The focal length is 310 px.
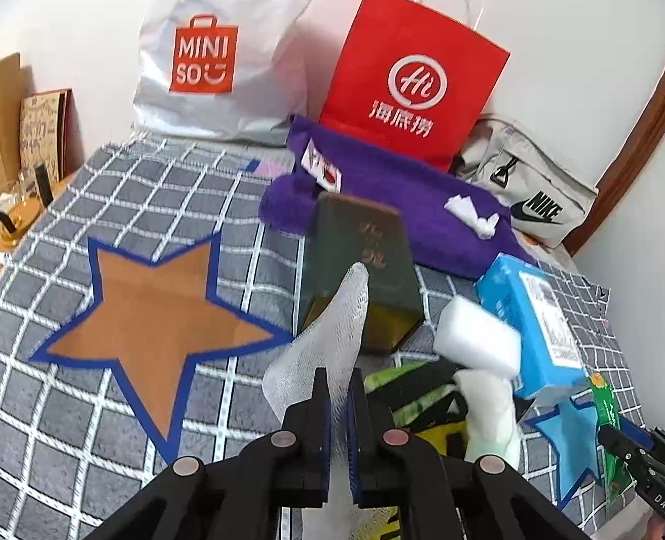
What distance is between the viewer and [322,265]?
204mm

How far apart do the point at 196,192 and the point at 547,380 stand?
386 millimetres

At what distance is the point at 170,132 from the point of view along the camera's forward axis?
36.4cm

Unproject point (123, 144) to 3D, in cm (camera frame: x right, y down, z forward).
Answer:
(-27.0, -17.1, 31.6)

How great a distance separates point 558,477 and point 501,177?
46.6 centimetres

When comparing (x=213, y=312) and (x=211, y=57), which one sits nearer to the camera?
(x=213, y=312)

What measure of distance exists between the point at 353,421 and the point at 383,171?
426 mm

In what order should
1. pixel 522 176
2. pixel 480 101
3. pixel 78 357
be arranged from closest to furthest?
pixel 78 357, pixel 480 101, pixel 522 176

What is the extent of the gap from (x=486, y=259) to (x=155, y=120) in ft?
1.557

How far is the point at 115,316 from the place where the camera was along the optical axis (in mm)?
187

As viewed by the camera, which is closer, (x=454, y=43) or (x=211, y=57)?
(x=211, y=57)

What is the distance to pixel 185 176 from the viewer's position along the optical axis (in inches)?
12.51

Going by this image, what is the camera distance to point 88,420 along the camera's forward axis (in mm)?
133

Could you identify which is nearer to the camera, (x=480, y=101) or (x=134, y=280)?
(x=134, y=280)

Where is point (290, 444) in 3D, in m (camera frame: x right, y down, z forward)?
(-0.010, 0.042, 0.067)

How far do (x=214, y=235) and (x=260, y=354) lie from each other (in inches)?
4.95

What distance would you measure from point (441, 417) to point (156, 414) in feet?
0.587

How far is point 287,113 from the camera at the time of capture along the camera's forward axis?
0.387 meters

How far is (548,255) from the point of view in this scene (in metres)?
0.520

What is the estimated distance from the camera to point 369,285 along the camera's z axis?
0.661ft

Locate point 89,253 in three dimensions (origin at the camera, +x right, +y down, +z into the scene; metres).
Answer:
(-0.210, -0.020, 0.210)

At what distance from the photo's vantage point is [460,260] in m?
0.325

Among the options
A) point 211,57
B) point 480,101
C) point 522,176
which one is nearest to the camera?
point 211,57
